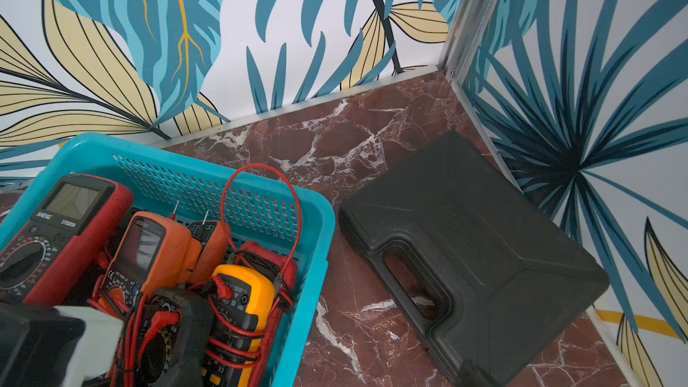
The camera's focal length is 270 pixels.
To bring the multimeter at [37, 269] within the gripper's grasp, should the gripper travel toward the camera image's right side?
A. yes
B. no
B

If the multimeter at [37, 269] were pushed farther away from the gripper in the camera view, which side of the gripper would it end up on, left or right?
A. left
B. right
A

